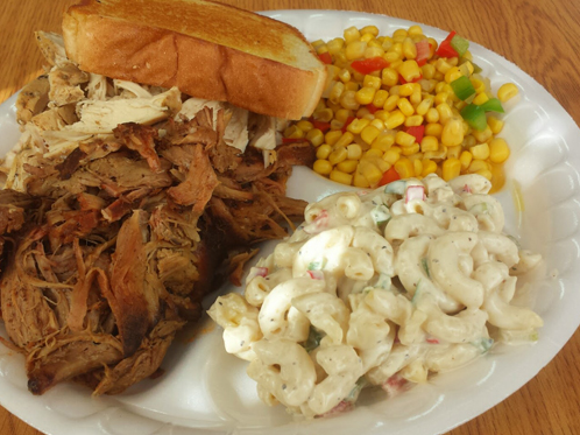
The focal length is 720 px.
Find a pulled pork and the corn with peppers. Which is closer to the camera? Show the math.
Pulled pork: at (122, 243), depth ≈ 25.9 cm
Corn with peppers: at (403, 110), depth ≈ 33.0 cm
Depths: 25.9 < 33.0
Closer: pulled pork
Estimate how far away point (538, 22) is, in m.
0.425
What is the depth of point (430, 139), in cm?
32.7
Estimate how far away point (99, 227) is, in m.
0.269
